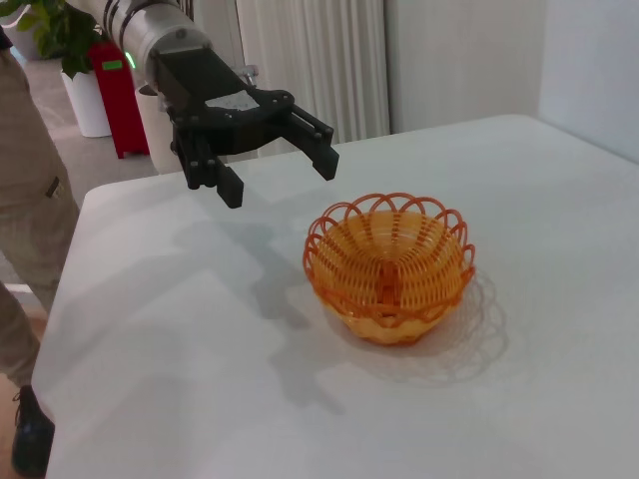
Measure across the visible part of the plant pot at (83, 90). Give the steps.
True size: about 32.6 cm
Edge pixels: (78, 73), (97, 137)
Size in the image = sqrt((97 - 78)^2 + (137 - 73)^2) = 67 px
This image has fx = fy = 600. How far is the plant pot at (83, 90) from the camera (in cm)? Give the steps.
Depth = focal length * true size / size in the image = 600 * 32.6 / 67 = 291.9 cm
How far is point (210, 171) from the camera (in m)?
0.408
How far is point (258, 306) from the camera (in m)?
0.472
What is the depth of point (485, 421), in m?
0.342
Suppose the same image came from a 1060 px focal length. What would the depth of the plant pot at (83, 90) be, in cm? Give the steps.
Depth = focal length * true size / size in the image = 1060 * 32.6 / 67 = 515.8 cm
